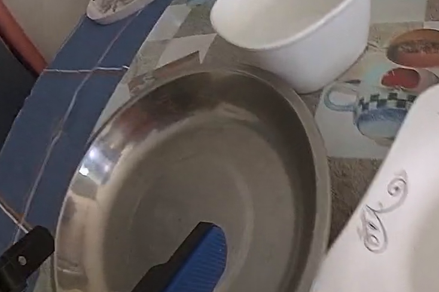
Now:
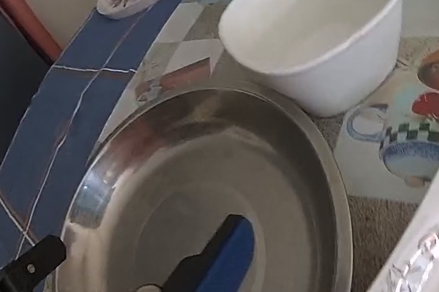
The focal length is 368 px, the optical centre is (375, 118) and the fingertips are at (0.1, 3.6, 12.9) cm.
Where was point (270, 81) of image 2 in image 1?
[256, 58]
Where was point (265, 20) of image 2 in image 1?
[251, 8]
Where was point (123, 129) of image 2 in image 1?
[120, 114]
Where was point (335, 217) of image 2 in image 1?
[315, 174]
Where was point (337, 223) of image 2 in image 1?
[317, 179]
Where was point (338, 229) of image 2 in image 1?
[318, 185]
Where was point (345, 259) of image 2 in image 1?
[324, 210]
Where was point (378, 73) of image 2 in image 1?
[352, 52]
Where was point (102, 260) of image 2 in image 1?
[99, 236]
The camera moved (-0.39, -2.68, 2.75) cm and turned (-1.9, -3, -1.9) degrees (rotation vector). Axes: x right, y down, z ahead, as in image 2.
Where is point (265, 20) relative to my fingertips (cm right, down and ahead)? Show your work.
Same point in image 1: (251, 8)
Lens distortion: too large to triangulate
Depth ≈ 24.4 cm
Right of the camera ≈ -7.7 cm
Down from the camera ≈ -6.9 cm
Offset = (right, down, depth) - fingertips = (-7.7, -6.9, 24.4) - (0.1, 3.6, 12.9) = (-7.8, -10.5, 11.5) cm
Between the fingers? no
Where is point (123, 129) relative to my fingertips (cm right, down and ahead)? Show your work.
Same point in image 1: (120, 114)
Lens distortion: too large to triangulate
Depth ≈ 22.9 cm
Right of the camera ≈ -18.9 cm
Down from the camera ≈ 0.9 cm
Offset = (right, down, depth) - fingertips = (-18.9, 0.9, 22.9) - (0.1, 3.6, 12.9) = (-19.0, -2.7, 10.0) cm
Between the fingers? no
